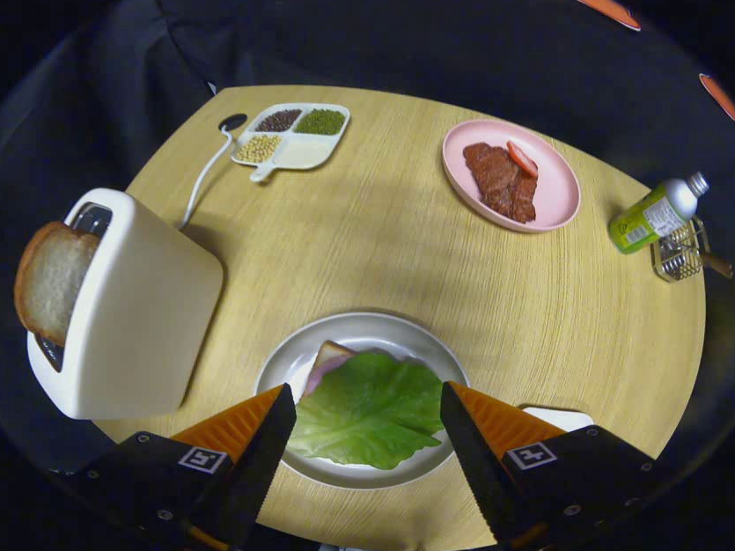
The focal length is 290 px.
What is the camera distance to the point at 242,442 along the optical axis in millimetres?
83

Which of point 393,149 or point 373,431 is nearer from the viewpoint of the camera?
point 373,431

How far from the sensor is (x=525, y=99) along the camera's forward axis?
1.295 feet

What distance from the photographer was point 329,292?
305 millimetres

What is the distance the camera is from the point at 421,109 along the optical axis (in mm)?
413

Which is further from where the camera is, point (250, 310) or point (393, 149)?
point (393, 149)

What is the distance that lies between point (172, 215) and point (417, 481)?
499mm

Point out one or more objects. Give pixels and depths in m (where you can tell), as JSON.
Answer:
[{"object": "grey plate", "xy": [360, 328], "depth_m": 0.276}, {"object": "white tray", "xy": [562, 417], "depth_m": 0.235}, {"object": "bread", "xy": [332, 348], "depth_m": 0.267}, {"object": "small wire basket", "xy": [676, 254]}, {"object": "wooden table", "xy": [368, 238], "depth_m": 0.326}, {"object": "cream toaster", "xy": [135, 307], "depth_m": 0.167}]

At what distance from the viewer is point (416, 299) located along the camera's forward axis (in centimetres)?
30.0

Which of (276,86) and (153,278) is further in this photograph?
(276,86)

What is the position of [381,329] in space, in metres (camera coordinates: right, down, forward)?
(0.014, 0.060, 0.275)

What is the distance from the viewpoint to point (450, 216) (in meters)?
0.34

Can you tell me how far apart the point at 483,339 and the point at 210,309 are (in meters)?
0.29

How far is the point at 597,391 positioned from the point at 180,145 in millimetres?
788

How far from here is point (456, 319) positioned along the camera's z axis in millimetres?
291

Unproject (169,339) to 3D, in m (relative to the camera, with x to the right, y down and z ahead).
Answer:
(-0.183, 0.068, 0.215)

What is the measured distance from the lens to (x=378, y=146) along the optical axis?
0.38 meters

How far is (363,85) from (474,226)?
0.50m
